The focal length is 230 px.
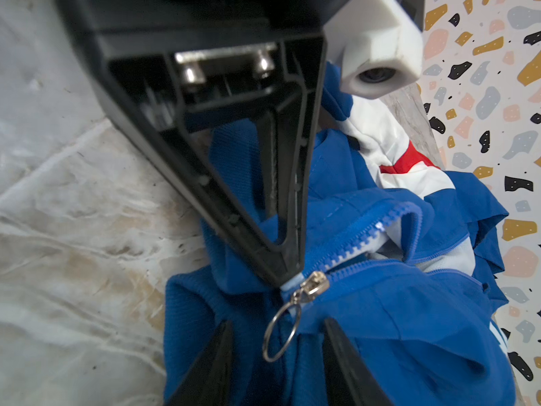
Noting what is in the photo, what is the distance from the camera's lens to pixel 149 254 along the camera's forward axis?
0.122 m

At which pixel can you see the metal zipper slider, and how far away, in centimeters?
(312, 281), 9.1 centimeters

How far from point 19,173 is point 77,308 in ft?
0.199

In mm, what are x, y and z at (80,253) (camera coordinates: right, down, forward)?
(-87, 21, 108)

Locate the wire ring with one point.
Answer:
[281,334]

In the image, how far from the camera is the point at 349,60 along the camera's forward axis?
0.350ft

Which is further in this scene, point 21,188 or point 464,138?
point 464,138

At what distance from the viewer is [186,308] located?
0.105 metres

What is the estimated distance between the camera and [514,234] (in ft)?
1.447

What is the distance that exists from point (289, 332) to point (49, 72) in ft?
0.541

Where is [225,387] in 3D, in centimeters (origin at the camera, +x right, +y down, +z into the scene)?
(-1.6, 6.1, 8.2)

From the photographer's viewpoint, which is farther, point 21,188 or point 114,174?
point 114,174

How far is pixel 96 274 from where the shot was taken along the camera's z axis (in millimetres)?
109

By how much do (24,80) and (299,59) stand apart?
0.133 metres

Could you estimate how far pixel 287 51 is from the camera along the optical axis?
0.066 meters

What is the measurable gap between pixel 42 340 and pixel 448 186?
1.243 feet

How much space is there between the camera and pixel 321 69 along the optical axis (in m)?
0.073

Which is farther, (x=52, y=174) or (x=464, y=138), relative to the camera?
(x=464, y=138)

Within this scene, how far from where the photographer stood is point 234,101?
6.6 cm

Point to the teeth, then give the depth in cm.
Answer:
(356,246), 9.3 cm
